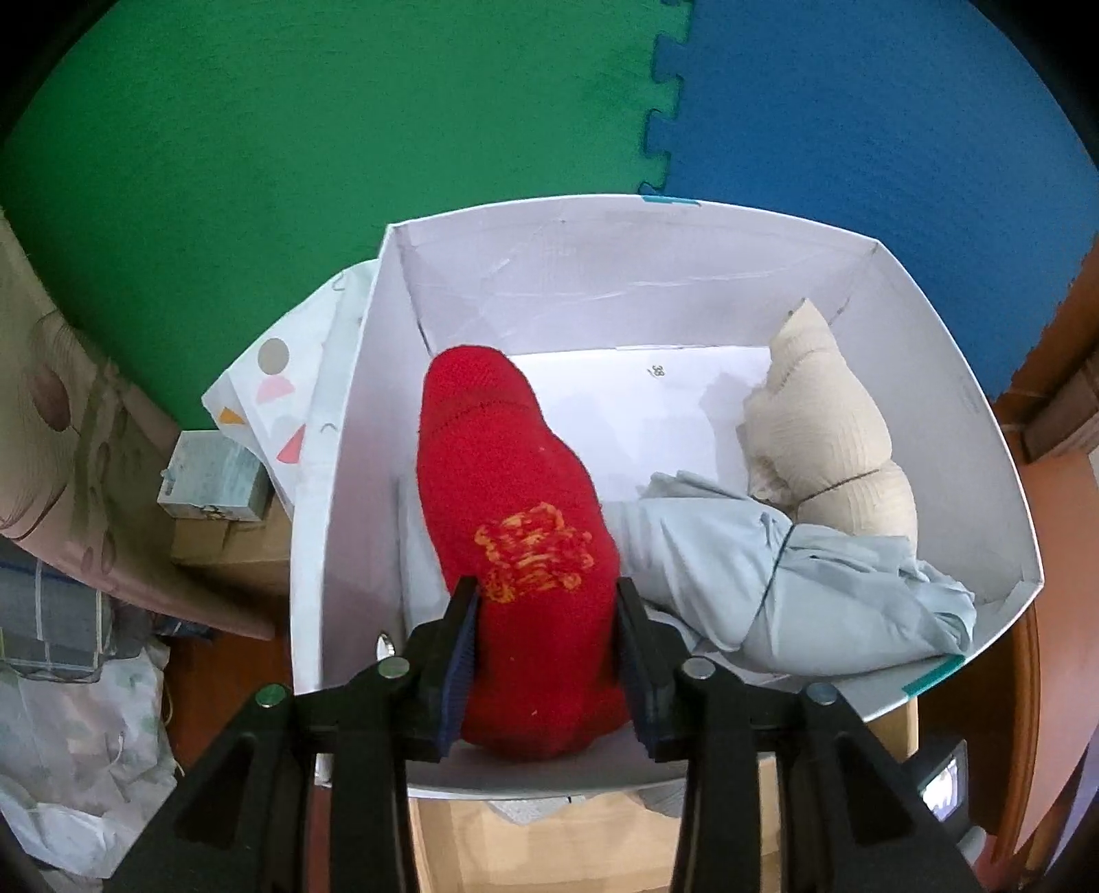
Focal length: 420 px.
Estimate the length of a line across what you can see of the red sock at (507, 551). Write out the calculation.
True span ~ 4.9 cm
Edges: (438, 564), (608, 533)
Apparent span = sqrt((608 - 438)**2 + (564 - 533)**2) = 173 px
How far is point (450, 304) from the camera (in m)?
0.227
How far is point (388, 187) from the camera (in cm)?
29.7
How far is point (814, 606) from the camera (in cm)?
13.2
